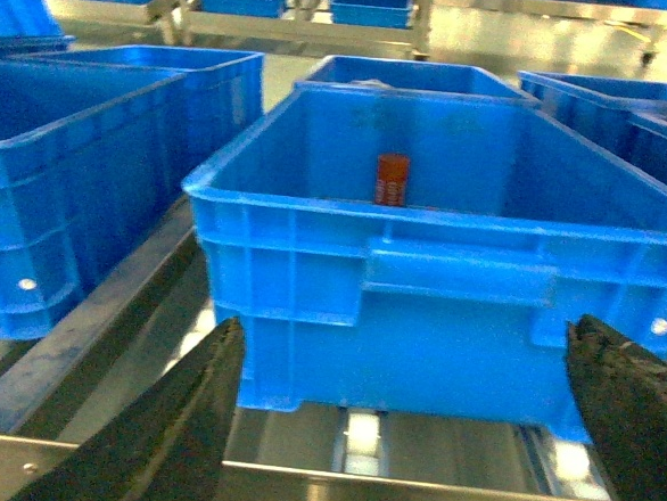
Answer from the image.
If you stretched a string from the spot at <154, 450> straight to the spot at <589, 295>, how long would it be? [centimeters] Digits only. 25.5
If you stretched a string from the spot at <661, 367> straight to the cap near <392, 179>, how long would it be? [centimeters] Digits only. 56.3
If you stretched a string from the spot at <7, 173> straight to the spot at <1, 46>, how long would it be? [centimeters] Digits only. 81.0
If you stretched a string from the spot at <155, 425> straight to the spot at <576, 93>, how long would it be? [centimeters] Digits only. 83.9
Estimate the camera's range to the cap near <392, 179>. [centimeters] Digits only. 62.8
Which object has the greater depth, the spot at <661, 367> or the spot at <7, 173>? spot at <7, 173>
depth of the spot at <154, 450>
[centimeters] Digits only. 6.6
